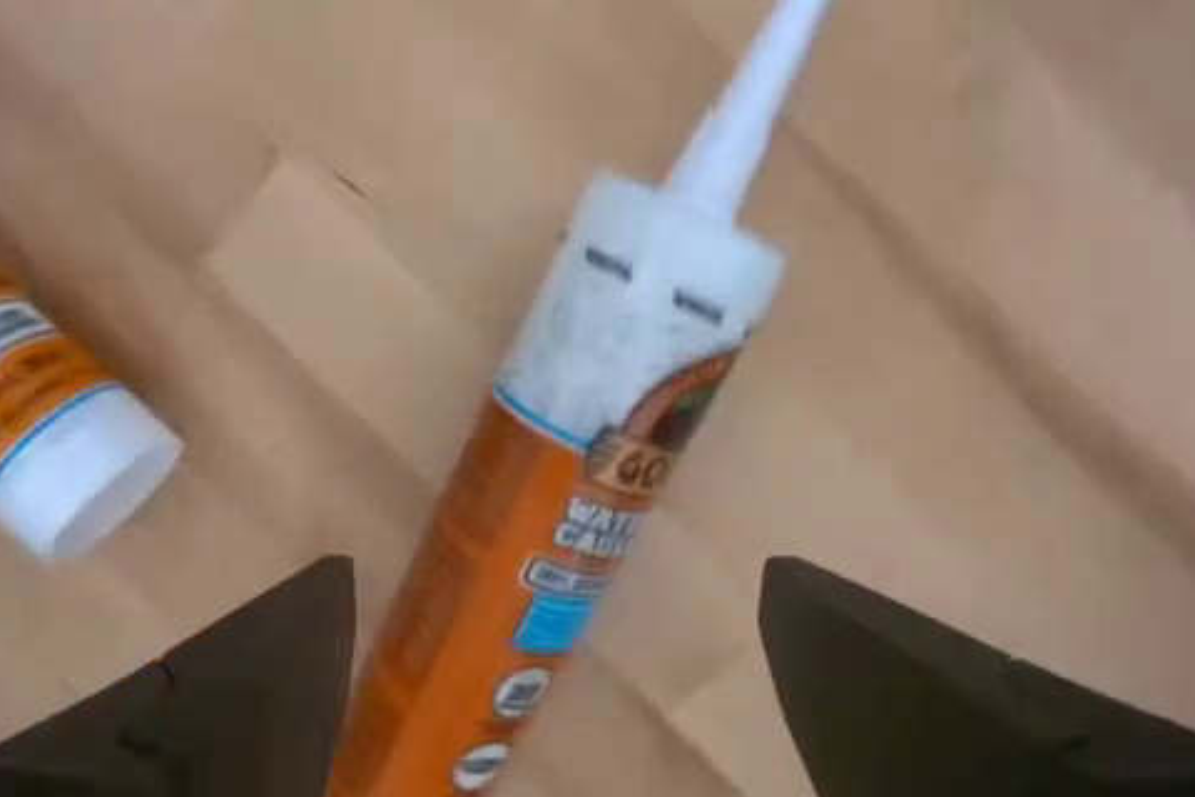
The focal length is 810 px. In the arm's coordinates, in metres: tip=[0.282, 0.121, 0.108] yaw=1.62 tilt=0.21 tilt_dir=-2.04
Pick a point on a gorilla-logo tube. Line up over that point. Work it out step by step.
Gorilla-logo tube: at (568, 534)
Going straight down, the gripper lands at: (595, 454)
Offset right in the image ≈ -0.005 m
Offset up in the image ≈ -0.020 m
Image right, in the arm's axes = (cos(yaw), sin(yaw)) = (cos(1.62), sin(1.62)) = (-0.049, 0.999)
Image up, in the arm's axes = (-sin(yaw), cos(yaw)) = (-0.999, -0.049)
Move = offset right × image right + offset up × image up = -0.005 × (-0.049, 0.999) + (-0.020) × (-0.999, -0.049) = (0.020, -0.004) m
New position = tip + move = (0.282, 0.121) + (0.020, -0.004) = (0.302, 0.117) m
Length of the move = √(0.020² + (-0.004)²) = 0.02040 m
Lined up already (within 0.02 m)? 0.02040 ≥ 0.02, so no
